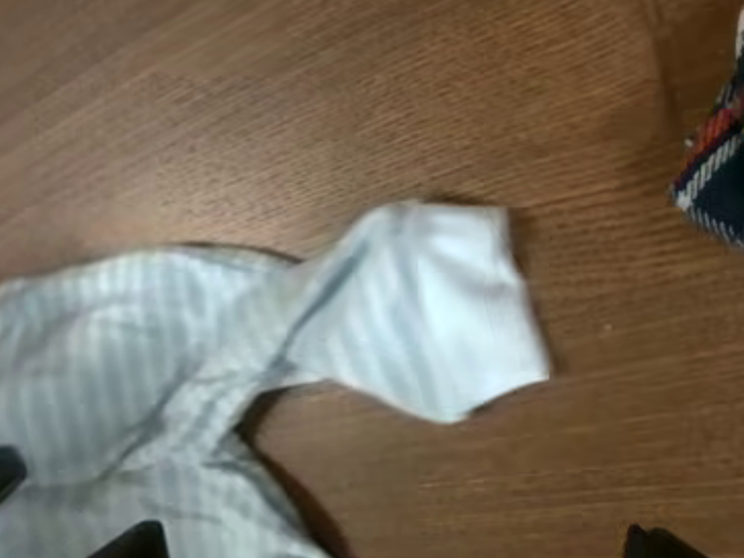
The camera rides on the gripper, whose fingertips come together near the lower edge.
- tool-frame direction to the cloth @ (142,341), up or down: Down.
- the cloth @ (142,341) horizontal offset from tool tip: Left 12 cm.
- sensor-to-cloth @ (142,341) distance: 29 cm.
